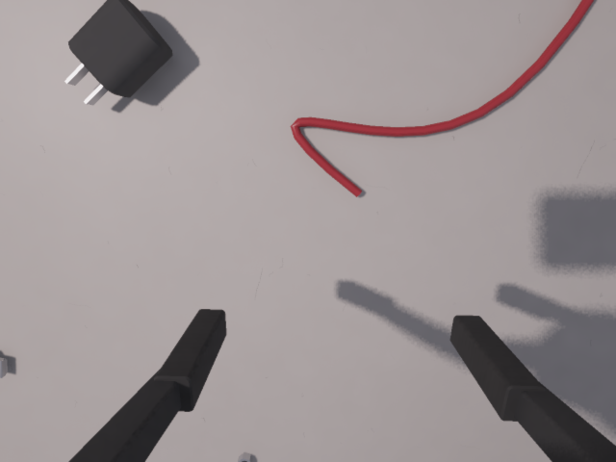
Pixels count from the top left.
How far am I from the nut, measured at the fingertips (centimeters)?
18.6
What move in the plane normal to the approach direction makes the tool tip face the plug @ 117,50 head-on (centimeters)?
left by 10.4, then up by 10.8
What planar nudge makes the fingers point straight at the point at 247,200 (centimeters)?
left by 5.0, then up by 3.2
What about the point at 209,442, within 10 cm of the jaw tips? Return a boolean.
False
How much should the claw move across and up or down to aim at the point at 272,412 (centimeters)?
left by 3.9, then down by 12.3
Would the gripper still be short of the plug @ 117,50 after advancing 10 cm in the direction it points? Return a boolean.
False
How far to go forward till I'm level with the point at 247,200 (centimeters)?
8.4
